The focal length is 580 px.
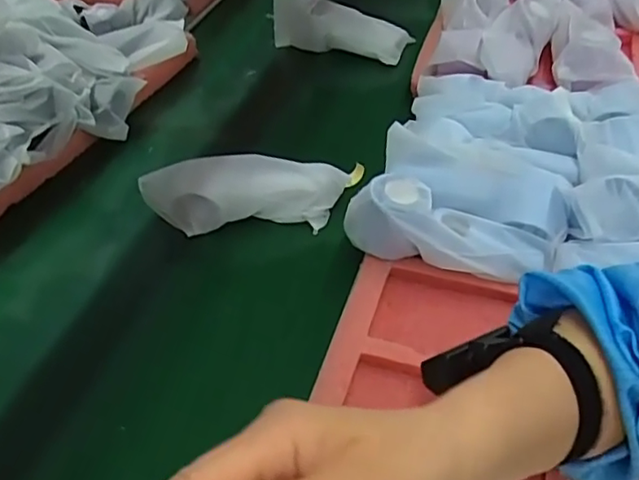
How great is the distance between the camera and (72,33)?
0.688 meters

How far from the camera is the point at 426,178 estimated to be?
51.7cm

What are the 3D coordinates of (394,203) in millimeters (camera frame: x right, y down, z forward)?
(61, -30, 474)

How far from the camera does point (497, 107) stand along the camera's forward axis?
584 mm

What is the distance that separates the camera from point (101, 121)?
0.678 meters

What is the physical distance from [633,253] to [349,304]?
0.737 feet

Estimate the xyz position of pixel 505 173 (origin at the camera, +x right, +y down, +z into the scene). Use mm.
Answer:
(159, -57, 495)

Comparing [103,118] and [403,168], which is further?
[103,118]

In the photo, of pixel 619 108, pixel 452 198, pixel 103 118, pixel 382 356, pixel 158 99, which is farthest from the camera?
pixel 158 99

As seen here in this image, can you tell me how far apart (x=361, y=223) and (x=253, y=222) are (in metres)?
0.136

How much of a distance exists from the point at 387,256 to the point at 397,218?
0.150ft

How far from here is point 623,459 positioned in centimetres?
33.6

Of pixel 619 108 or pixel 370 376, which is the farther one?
pixel 619 108

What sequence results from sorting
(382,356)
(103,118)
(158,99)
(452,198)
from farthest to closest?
(158,99), (103,118), (452,198), (382,356)

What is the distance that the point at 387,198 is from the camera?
0.476m

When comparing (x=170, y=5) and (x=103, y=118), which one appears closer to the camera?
(x=103, y=118)

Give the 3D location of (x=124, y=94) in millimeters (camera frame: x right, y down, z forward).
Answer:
(-238, -178, 706)

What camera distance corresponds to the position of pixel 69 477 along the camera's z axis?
694 millimetres

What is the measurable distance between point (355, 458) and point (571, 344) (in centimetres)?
17.9

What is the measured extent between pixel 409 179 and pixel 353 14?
0.391 metres

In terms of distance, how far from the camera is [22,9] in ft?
2.287

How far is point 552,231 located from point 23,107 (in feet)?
1.729

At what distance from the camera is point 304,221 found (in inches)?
22.90
